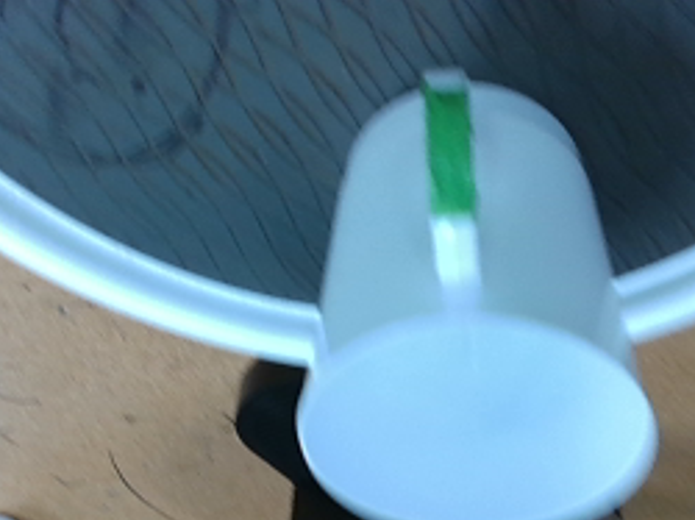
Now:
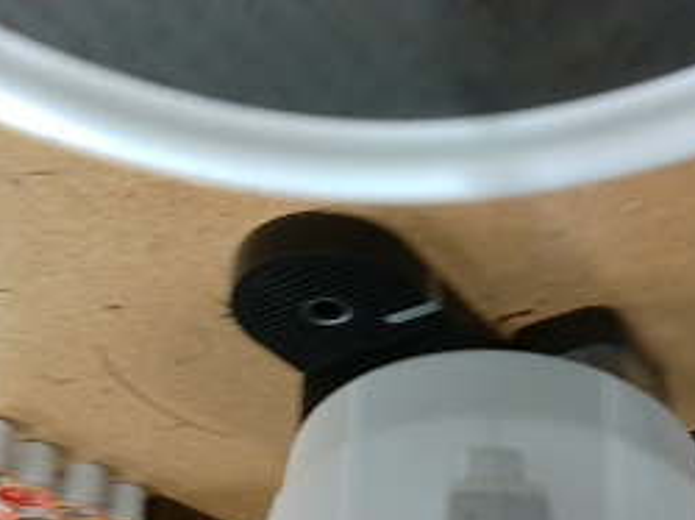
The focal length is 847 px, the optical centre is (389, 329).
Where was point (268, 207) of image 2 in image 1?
hidden
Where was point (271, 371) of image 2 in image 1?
[263, 478]
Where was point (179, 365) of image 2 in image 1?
[180, 471]
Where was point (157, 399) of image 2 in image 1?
[156, 502]
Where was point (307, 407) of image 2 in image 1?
[295, 516]
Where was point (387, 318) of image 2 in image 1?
hidden
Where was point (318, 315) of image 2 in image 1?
hidden
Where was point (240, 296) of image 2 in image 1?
[245, 412]
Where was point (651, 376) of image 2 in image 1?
hidden
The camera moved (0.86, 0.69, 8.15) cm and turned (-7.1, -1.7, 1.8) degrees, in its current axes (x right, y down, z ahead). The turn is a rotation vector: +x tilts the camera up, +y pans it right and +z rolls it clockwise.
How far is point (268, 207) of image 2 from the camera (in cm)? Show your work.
Match in image 1: hidden, so can't triangulate
Depth by eye ≈ 47.9 cm
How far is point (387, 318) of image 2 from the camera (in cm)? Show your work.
Match in image 1: hidden, so can't triangulate
Depth by eye ≈ 51.7 cm
